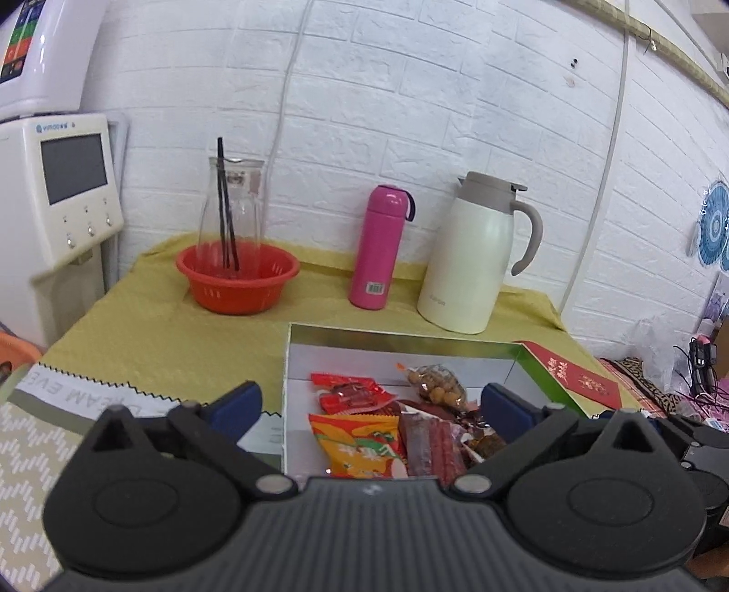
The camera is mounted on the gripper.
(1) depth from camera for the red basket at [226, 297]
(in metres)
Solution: Roughly 0.416 metres.
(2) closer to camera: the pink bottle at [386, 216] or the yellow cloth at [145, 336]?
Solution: The closer one is the yellow cloth.
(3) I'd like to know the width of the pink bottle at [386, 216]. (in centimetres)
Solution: 6.2 centimetres wide.
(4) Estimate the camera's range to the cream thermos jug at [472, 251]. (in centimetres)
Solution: Looks like 51.3 centimetres.
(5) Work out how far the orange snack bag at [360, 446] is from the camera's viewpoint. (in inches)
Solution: About 8.9 inches from the camera.
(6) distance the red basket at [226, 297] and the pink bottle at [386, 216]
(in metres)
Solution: Around 0.263 metres, point to point.
